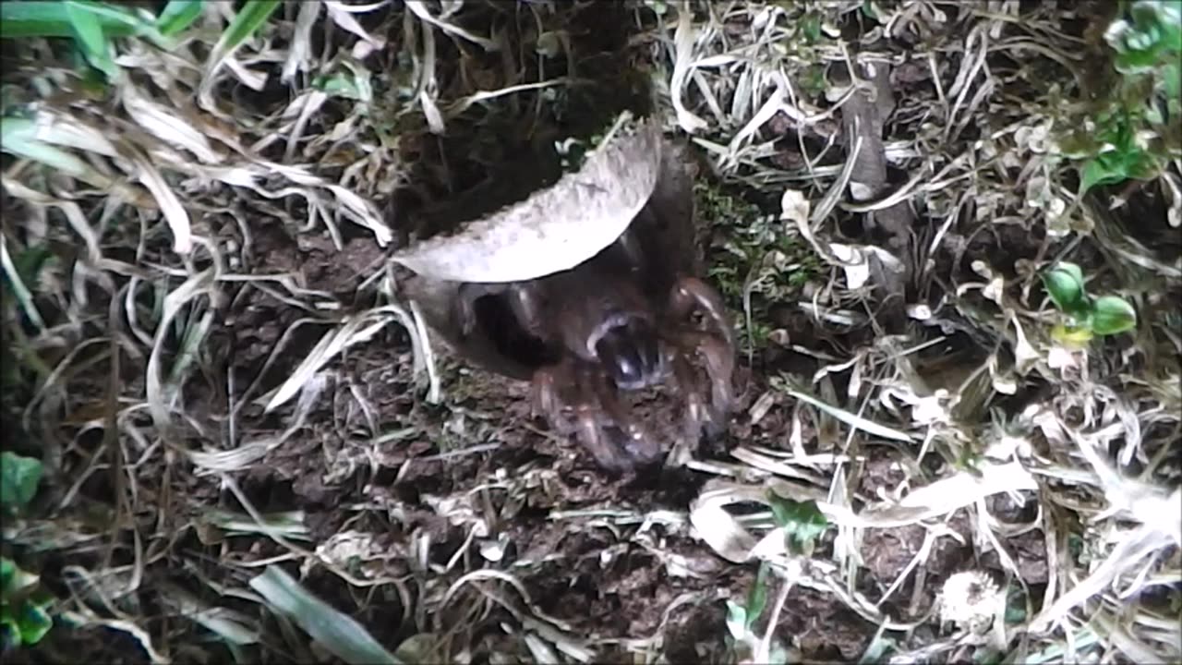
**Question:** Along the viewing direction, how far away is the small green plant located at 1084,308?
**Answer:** approximately 21.1 cm

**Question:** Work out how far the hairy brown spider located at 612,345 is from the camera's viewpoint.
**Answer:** approximately 23.3 cm

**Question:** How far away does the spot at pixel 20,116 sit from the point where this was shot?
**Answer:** approximately 19.5 cm

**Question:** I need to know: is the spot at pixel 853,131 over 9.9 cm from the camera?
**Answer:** yes

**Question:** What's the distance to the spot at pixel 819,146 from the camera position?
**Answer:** approximately 22.3 cm

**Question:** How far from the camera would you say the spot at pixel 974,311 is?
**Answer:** approximately 21.9 cm

